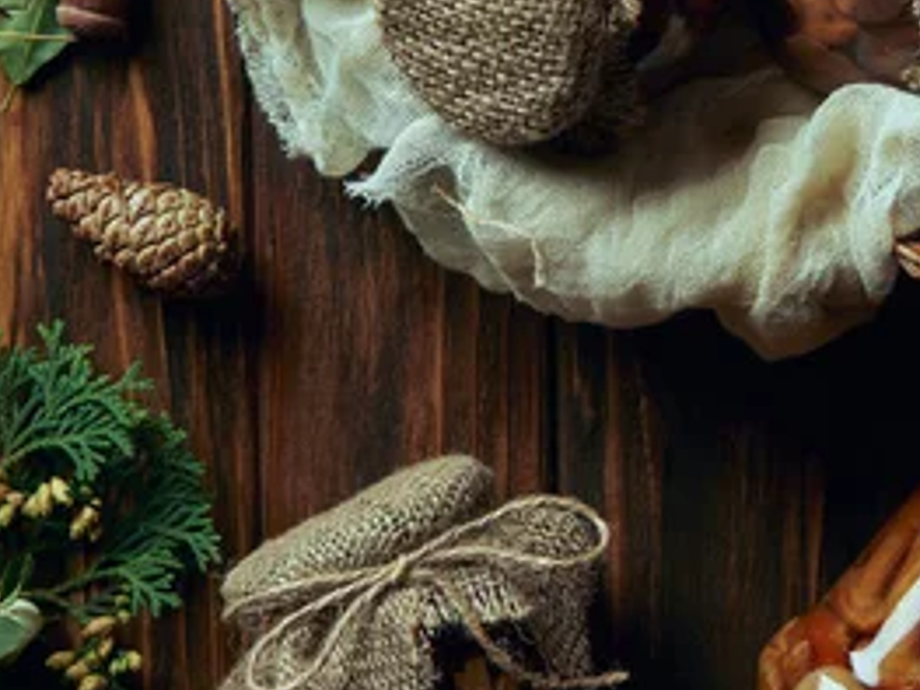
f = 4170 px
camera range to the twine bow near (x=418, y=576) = 99.1 cm
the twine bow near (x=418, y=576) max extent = 8.8 cm
